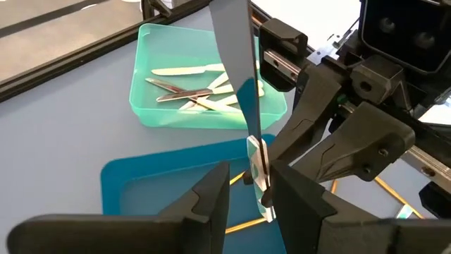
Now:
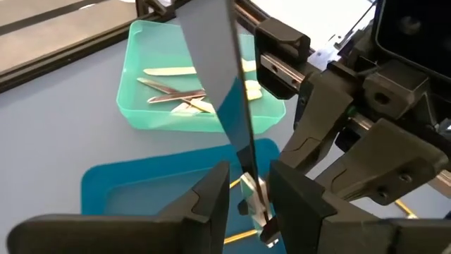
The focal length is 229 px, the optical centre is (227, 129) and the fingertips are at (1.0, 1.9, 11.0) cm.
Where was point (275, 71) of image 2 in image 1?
[276, 65]
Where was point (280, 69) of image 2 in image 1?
[281, 63]
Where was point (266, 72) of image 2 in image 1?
[268, 66]
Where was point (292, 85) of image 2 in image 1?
[290, 77]
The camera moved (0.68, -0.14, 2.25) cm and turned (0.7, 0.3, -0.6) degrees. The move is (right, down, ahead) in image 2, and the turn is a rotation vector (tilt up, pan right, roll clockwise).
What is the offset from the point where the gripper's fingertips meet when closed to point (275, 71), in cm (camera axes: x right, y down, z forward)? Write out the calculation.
In image 1: (276, 65)
Lens distortion: small
Corrected for the turn = (276, 65) rotated by (-0.7, -0.3, 0.6) degrees = (275, 69)
Disparity in y = 69 - 71 = -2 px, too small to triangulate
Depth by eye ~ 16.6 cm
Right of the camera = (x - centre x) * depth / focal length = (275 - 227) * 16.6 / 229 = 3.5 cm
Down from the camera = (y - centre y) * depth / focal length = (71 - 129) * 16.6 / 229 = -4.2 cm
Offset = (right, down, depth) - fingertips = (3.5, -4.2, 16.6) - (1.0, 1.9, 11.0) = (2.5, -6.1, 5.6) cm
Between the fingers? no
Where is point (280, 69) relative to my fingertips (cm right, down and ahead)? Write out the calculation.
In image 1: (281, 63)
Lens distortion: small
Corrected for the turn = (281, 63) rotated by (-0.7, -0.3, 0.6) degrees = (280, 67)
Disparity in y = 67 - 69 = -2 px, too small to triangulate
Depth by eye ~ 15.9 cm
Right of the camera = (x - centre x) * depth / focal length = (280 - 227) * 15.9 / 229 = 3.7 cm
Down from the camera = (y - centre y) * depth / focal length = (69 - 129) * 15.9 / 229 = -4.2 cm
Offset = (right, down, depth) - fingertips = (3.7, -4.2, 15.9) - (1.0, 1.9, 11.0) = (2.7, -6.1, 4.9) cm
Between the fingers? no
